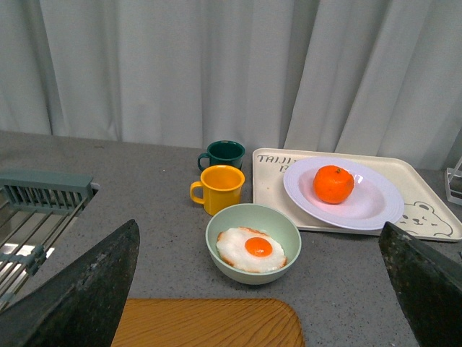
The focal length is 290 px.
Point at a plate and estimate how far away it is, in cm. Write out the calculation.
Location: (374, 202)
Opposite edges: (286, 171), (401, 215)
Size in the image = √((401 - 286)² + (215 - 171)²) = 123 px
Physical size ≈ 22.6 cm
Distance from the camera = focal length × physical size / size in the image = 290 × 22.6 / 123 = 53.3 cm
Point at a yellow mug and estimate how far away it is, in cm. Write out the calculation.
Location: (221, 181)
Opposite edges: (203, 206), (237, 168)
Size in the image = √((237 - 203)² + (206 - 168)²) = 51 px
Physical size ≈ 9.2 cm
Distance from the camera = focal length × physical size / size in the image = 290 × 9.2 / 51 = 52.3 cm
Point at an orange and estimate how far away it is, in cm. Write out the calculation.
Location: (333, 182)
Opposite edges: (314, 176), (351, 192)
Size in the image = √((351 - 314)² + (192 - 176)²) = 40 px
Physical size ≈ 7.3 cm
Distance from the camera = focal length × physical size / size in the image = 290 × 7.3 / 40 = 52.9 cm
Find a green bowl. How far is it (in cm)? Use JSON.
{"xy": [258, 217], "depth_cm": 46.6}
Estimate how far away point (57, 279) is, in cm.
6.9
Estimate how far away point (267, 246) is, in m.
0.434
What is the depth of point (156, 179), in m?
0.619
